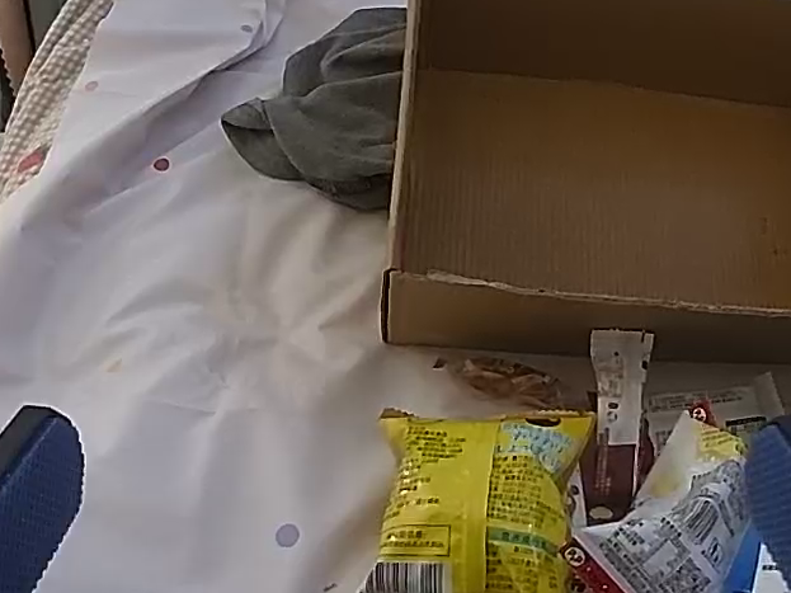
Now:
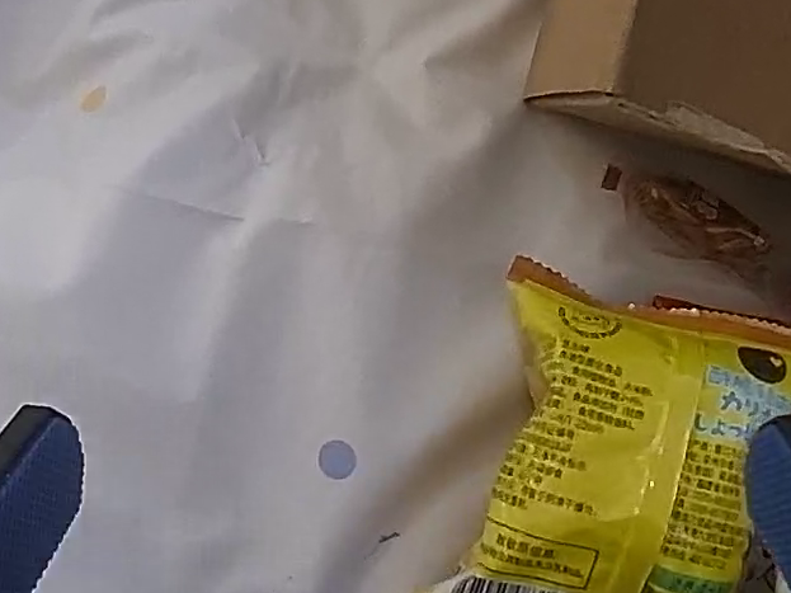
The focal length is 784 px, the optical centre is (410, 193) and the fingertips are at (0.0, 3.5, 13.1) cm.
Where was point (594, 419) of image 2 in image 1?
[432, 457]
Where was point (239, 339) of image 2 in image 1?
[217, 475]
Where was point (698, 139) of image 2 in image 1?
[461, 289]
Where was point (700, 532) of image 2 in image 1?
[513, 504]
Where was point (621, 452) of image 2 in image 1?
[452, 470]
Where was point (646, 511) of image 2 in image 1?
[473, 495]
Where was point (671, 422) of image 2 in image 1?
[479, 449]
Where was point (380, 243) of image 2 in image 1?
[299, 415]
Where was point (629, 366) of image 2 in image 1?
[450, 431]
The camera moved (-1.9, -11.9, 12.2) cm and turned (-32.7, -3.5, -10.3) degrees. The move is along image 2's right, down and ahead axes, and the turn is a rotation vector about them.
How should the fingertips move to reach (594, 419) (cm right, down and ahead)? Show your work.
Match in image 1: (432, 457)
Lens distortion: small
Corrected for the turn = (432, 457) rotated by (32.7, 3.5, 10.3) degrees = (474, 3)
Parallax in y = 3 - 419 = -416 px
Pixels from centre = 3 - 193 = -190 px
Depth = (focal length · move down - pixels from centre · move ahead) / parallax = (784 · (-11.9) - (-190) · 12.2) / (-416) = (-9329.6 - (-2318)) / (-416) = -7011.6 / (-416) = 16.9 cm
Right of the camera ≈ 4.2 cm
Down from the camera ≈ 5.1 cm
Offset = (right, down, depth) - fingertips = (4.2, 5.1, 16.9) - (0.0, 3.5, 13.1) = (4.2, 1.6, 3.8) cm
Between the fingers? no
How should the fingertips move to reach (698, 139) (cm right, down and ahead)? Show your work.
Match in image 1: (461, 289)
Lens distortion: small
Corrected for the turn = (461, 289) rotated by (32.7, 3.5, 10.3) degrees = (542, -169)
Parallax in y = -169 - 139 = -308 px
Pixels from centre = -169 - 193 = -362 px
Depth = (focal length · move down - pixels from centre · move ahead) / parallax = (784 · (-11.9) - (-362) · 12.2) / (-308) = (-9329.6 - (-4416.4)) / (-308) = -4913.2 / (-308) = 16.0 cm
Right of the camera ≈ 6.2 cm
Down from the camera ≈ -1.2 cm
Offset = (right, down, depth) - fingertips = (6.2, -1.2, 16.0) - (0.0, 3.5, 13.1) = (6.2, -4.7, 2.9) cm
Between the fingers? no
